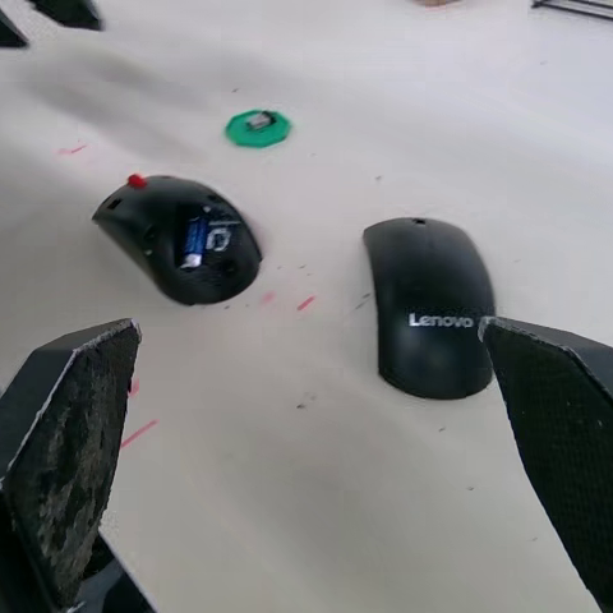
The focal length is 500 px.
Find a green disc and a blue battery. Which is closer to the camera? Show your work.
Green disc: pixel (268, 130), depth ≈ 36.6 cm
Blue battery: pixel (198, 226), depth ≈ 25.6 cm
Compare the depths: 25.6 < 36.6
Closer to the camera: blue battery
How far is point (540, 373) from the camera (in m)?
0.081
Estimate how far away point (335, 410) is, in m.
0.217
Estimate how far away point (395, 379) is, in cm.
21.7
